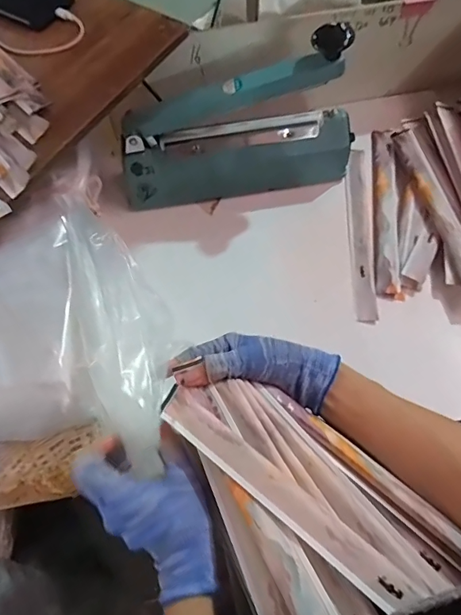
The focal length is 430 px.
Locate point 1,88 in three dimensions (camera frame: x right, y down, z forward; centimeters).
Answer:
(-25.4, -24.3, 48.2)

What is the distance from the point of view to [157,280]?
54.0 cm

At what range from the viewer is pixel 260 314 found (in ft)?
1.801

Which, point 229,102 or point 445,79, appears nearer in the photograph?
point 229,102

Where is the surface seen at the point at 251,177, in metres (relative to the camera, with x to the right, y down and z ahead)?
(0.029, -0.183, 0.609)

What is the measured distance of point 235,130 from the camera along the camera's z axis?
565 mm

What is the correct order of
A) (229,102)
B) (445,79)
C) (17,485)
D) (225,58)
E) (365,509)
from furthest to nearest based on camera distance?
(445,79) → (225,58) → (229,102) → (17,485) → (365,509)

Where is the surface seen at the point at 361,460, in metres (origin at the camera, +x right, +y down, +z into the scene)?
(0.104, 0.121, 0.344)

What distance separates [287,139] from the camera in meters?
0.574

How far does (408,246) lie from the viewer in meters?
0.562

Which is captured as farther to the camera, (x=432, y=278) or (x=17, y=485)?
(x=432, y=278)

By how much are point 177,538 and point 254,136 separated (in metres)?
0.475

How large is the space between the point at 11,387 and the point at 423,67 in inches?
29.07

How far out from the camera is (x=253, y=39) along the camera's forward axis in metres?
0.589

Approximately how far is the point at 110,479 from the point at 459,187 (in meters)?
0.538

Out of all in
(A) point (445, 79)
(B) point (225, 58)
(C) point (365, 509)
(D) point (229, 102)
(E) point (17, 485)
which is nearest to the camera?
(C) point (365, 509)

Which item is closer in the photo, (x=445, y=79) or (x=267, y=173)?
(x=267, y=173)

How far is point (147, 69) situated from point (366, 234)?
0.344 meters

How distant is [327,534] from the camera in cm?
29.4

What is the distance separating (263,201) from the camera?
24.50 inches

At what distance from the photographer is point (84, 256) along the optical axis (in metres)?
0.444

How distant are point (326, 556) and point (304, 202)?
1.523 feet

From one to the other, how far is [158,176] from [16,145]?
6.97 inches
